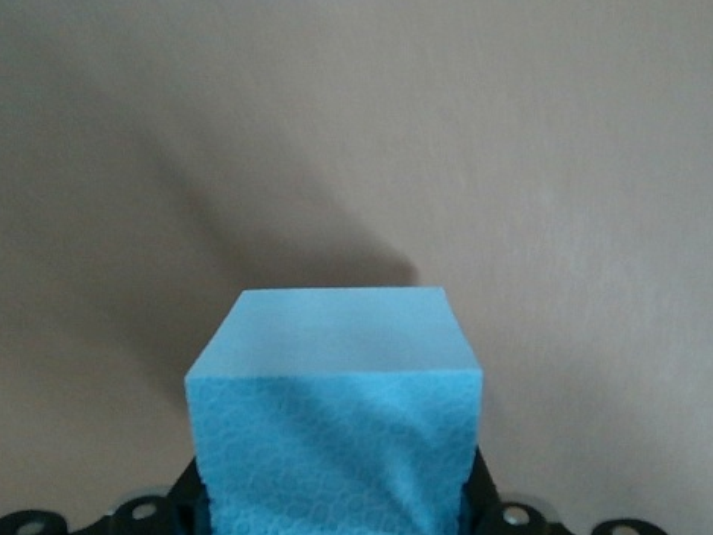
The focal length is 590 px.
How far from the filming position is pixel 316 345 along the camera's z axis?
128 mm

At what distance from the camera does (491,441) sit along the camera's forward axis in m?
0.199

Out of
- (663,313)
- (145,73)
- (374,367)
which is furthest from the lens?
(663,313)

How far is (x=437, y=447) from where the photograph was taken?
0.119 m

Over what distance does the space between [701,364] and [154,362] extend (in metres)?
0.181

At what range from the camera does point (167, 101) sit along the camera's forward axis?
17.1 centimetres

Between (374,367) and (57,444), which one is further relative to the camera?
(57,444)

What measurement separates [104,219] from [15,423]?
0.243ft

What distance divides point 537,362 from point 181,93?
0.139 m

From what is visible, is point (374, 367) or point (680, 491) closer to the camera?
point (374, 367)

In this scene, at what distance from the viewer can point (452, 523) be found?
124 mm

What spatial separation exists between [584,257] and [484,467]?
81 millimetres

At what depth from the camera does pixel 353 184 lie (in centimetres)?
17.8

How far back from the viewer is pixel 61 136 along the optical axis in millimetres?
173

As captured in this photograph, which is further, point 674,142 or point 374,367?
point 674,142

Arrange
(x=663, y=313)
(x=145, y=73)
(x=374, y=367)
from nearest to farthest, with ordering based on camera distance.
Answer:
(x=374, y=367) < (x=145, y=73) < (x=663, y=313)

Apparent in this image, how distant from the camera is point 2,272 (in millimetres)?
182

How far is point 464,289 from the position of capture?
0.186 meters

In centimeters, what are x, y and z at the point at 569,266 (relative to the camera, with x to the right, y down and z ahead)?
(6.8, 0.0, 18.5)

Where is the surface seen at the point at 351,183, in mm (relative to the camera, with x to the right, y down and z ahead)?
(-1, -25, 178)

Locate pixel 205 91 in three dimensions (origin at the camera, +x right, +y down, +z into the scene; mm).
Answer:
(-43, -51, 171)

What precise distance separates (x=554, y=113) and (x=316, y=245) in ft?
0.269

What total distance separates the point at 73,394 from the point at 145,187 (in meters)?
0.071
